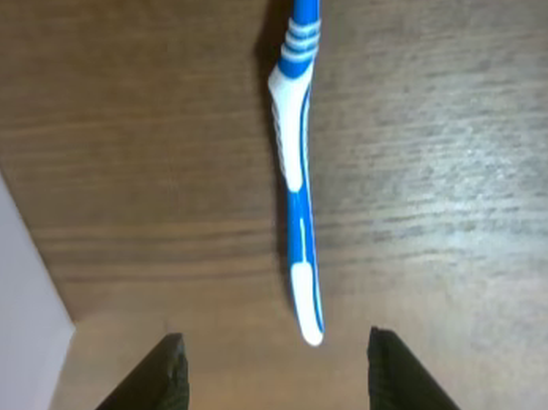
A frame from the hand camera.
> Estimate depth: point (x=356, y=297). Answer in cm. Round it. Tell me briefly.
20 centimetres or so.
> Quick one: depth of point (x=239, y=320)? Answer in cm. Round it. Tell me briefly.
About 21 centimetres.
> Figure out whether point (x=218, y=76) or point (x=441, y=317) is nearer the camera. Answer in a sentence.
Point (x=218, y=76) is in front.
